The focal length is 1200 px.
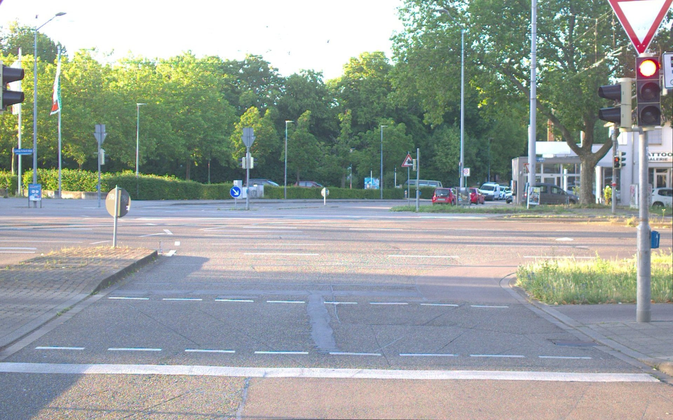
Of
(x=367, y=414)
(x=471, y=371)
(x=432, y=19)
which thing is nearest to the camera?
(x=367, y=414)

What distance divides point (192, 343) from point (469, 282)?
8.72m

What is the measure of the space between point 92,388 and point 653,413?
426cm

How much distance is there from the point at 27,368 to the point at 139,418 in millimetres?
2387

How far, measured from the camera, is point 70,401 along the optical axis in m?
8.69

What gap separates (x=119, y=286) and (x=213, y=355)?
650cm

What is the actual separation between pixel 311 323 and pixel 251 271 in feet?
23.4

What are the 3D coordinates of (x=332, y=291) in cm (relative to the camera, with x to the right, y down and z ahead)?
(-3, 125, 1761)

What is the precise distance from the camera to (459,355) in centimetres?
1168

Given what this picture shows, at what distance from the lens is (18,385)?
30.7 feet

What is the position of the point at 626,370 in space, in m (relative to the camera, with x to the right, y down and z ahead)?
(2.65, 1.48, 10.90)

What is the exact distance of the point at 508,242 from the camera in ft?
98.0

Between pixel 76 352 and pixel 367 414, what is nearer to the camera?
pixel 367 414

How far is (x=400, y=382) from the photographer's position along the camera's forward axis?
32.3ft

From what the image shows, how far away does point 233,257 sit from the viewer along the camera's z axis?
24.2 m

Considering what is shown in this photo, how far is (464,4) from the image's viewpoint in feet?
232

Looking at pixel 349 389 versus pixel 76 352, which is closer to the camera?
pixel 349 389

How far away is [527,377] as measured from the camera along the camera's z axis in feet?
33.5

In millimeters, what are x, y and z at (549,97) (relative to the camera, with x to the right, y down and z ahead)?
(13292, -6646, 74241)

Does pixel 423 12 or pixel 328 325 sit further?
pixel 423 12

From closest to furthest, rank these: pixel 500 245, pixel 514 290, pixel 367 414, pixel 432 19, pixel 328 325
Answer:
pixel 367 414 < pixel 328 325 < pixel 514 290 < pixel 500 245 < pixel 432 19

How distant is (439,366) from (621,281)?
881 centimetres

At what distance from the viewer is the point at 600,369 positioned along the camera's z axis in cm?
1093
